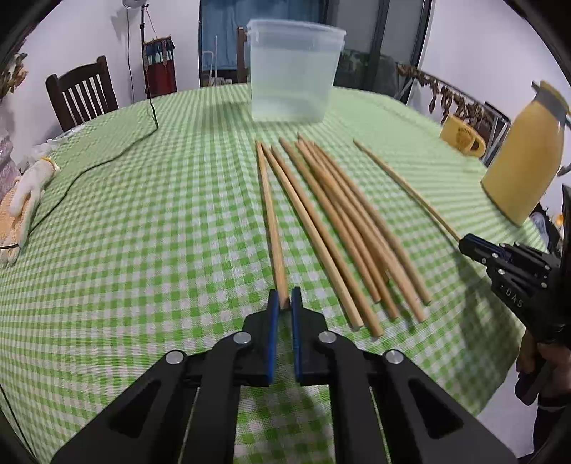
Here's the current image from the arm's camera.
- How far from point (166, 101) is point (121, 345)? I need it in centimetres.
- 54.6cm
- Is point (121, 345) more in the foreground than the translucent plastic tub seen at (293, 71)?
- yes
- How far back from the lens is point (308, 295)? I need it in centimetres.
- 14.3cm
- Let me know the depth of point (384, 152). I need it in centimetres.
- 28.7cm
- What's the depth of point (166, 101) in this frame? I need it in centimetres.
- 40.8cm
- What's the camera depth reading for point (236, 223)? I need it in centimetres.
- 17.6cm
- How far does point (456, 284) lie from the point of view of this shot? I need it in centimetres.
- 15.4cm
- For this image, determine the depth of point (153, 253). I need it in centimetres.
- 15.1cm
